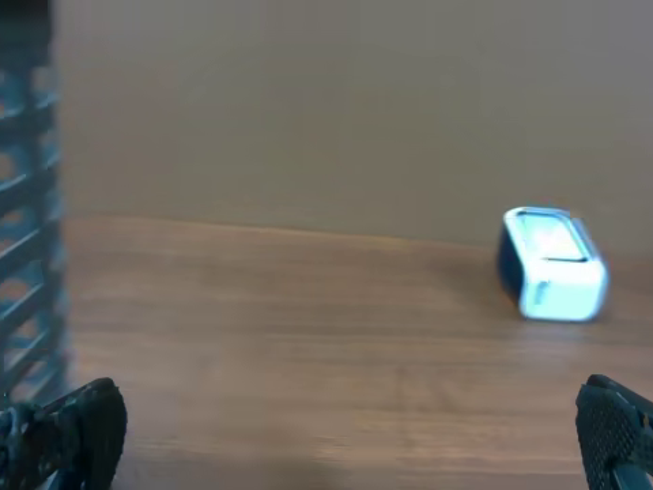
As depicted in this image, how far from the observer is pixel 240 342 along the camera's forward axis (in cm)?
40.7

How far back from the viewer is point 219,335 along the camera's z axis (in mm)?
413

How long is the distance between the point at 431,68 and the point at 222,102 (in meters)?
0.26

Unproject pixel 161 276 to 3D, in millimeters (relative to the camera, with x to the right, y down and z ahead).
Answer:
(-182, 35, 500)

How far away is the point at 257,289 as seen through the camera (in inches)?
19.27

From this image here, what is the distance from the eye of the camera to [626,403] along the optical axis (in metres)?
0.07

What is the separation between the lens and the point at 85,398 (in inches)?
3.37

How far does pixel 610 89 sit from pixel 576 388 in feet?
1.28

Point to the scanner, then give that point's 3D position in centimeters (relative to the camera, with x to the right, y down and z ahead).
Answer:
[553,263], at (24.1, 2.0, 45.3)

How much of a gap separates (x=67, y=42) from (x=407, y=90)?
0.41 metres

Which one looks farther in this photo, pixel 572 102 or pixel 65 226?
pixel 65 226

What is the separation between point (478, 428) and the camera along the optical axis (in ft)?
1.08

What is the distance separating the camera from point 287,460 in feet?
0.98

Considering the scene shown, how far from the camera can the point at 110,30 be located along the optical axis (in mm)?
526

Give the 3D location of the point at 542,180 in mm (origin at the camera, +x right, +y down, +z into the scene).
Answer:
(299, -89, 592)

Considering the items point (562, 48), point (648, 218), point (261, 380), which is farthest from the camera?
point (648, 218)

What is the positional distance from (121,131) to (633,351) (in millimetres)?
643

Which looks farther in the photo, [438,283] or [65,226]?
[65,226]
